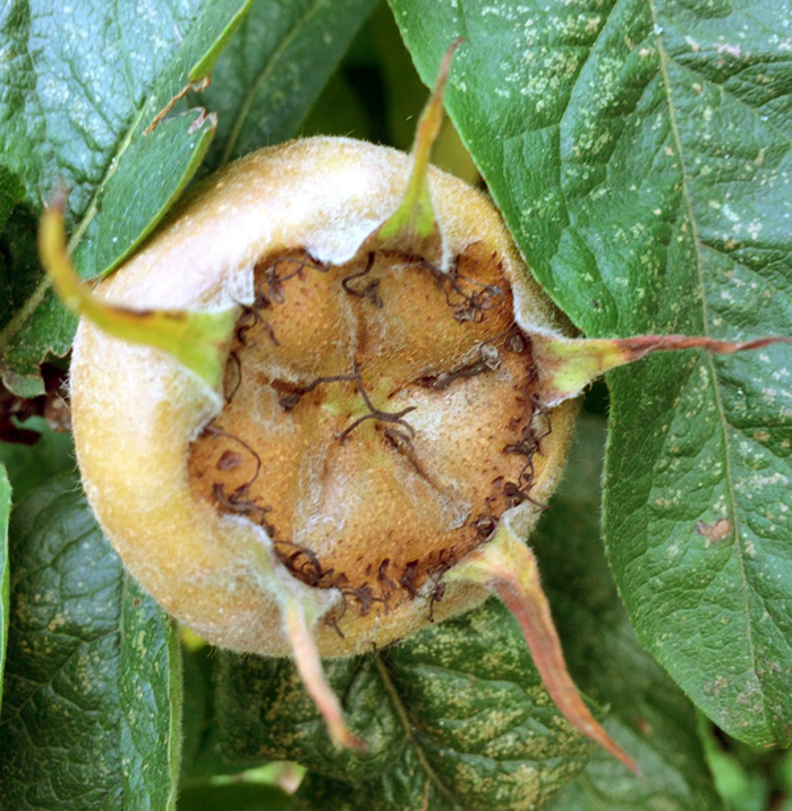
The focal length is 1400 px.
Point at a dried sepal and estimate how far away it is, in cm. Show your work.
Location: (535, 624)
Endpoints: (487, 545), (638, 774)
Size in pixels = sqrt((638 - 487)^2 + (774 - 545)^2) = 274 px
True size ≈ 1.6 cm
Depth = focal length * true size / size in pixels = 1400 * 1.6 / 274 = 8.2 cm
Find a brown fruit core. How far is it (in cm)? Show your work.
Location: (374, 420)
Endpoints: (310, 583), (477, 243)
Size in pixels = sqrt((477 - 310)^2 + (583 - 243)^2) = 379 px
True size ≈ 2.4 cm
Depth = focal length * true size / size in pixels = 1400 * 2.4 / 379 = 8.9 cm
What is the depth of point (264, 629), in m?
0.085
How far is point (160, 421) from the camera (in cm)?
8.0
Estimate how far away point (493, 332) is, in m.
0.088
